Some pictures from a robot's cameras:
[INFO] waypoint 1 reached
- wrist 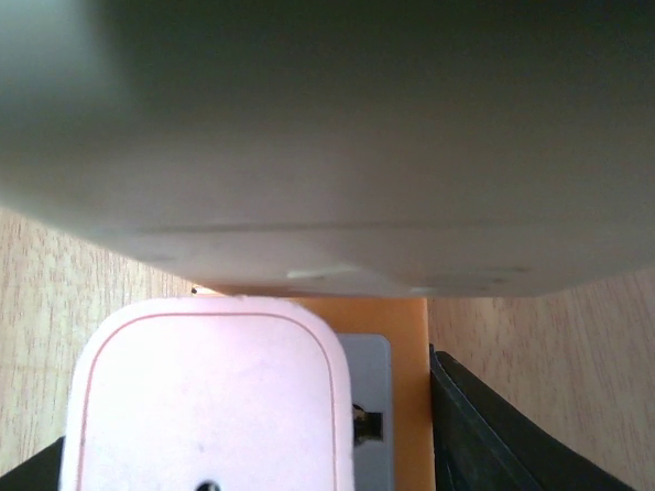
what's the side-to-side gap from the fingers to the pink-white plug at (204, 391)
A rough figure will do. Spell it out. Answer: Left one centimetre
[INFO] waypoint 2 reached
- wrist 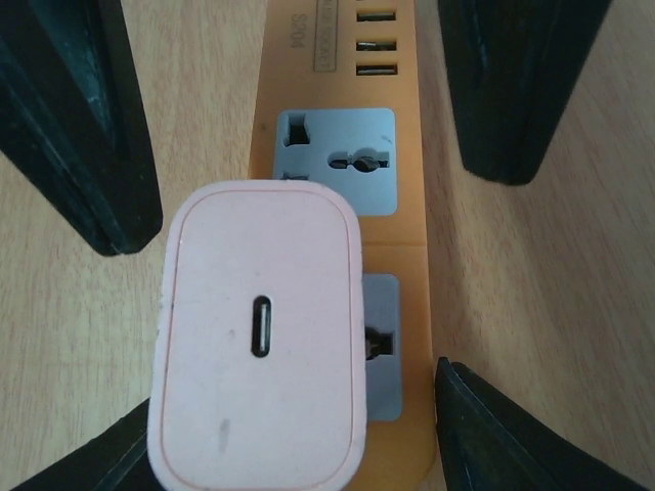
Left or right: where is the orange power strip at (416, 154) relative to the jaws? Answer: Right
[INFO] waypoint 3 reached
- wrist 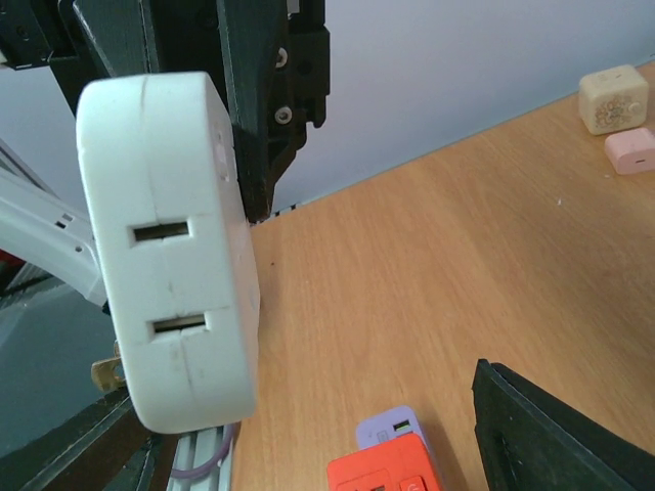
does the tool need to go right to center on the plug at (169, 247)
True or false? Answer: False
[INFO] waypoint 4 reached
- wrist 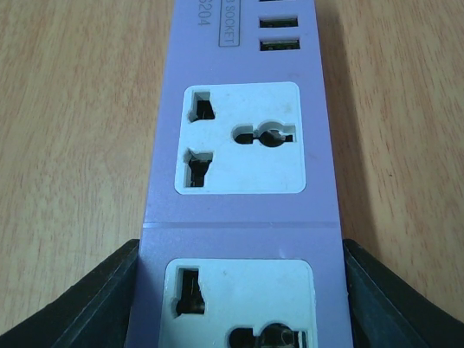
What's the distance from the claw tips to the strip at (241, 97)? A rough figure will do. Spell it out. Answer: Five centimetres
